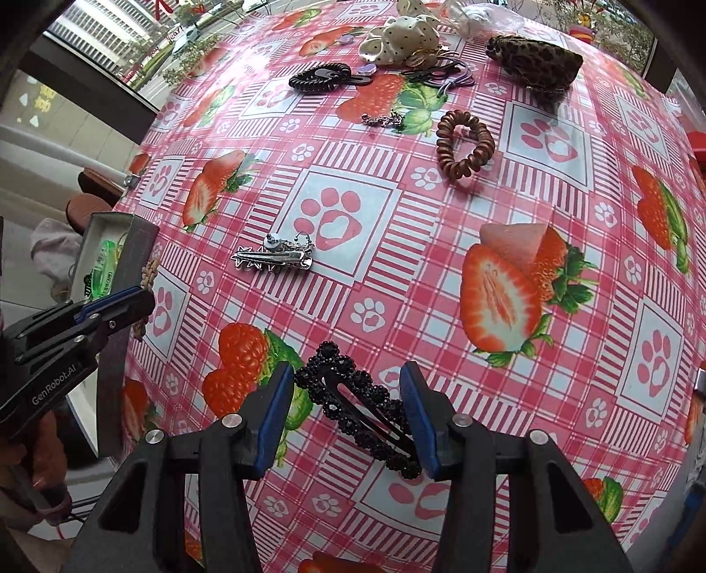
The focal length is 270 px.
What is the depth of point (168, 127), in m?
0.29
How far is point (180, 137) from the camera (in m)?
0.26
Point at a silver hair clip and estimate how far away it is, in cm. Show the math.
Position in the image: (278, 253)
Edge pixels: (271, 233), (273, 271)
Apparent size = √((273 - 271)² + (271 - 233)²) = 38 px
Actual size ≈ 2.4 cm
Depth = focal length × actual size / apparent size = 270 × 2.4 / 38 = 17.1 cm
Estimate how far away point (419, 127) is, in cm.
16.2
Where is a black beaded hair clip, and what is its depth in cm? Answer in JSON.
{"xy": [329, 369], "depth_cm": 11.7}
